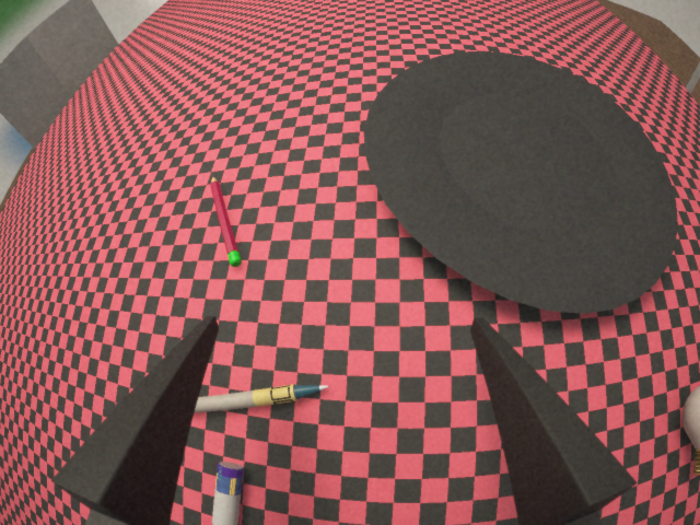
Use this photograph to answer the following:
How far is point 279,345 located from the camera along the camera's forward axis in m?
0.17

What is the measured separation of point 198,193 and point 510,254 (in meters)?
0.23

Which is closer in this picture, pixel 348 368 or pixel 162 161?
pixel 348 368

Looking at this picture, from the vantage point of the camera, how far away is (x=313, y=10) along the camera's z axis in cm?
37.1

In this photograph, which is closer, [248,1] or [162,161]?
[162,161]

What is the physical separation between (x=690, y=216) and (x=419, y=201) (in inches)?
9.84

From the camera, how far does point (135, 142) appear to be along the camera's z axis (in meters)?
0.29

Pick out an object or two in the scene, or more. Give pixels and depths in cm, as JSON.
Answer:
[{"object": "battery", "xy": [228, 493], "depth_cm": 12.8}, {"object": "pen", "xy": [255, 397], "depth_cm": 15.4}, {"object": "pencil", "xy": [225, 224], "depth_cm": 20.6}, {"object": "plate", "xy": [523, 181], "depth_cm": 19.1}]

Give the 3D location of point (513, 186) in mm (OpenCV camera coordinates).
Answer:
(108, -50, 191)

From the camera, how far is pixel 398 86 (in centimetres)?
23.0

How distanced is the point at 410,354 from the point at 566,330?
0.301 ft

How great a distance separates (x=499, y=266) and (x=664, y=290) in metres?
0.14

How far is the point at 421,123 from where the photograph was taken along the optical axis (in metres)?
0.22

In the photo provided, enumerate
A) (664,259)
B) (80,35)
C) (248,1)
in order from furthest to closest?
(80,35) > (248,1) > (664,259)

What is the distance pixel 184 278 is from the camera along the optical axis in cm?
20.2

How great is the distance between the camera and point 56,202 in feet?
0.93

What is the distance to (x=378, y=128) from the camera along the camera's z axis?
0.693 ft

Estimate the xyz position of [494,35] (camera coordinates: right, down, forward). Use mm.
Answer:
(170, -267, 287)
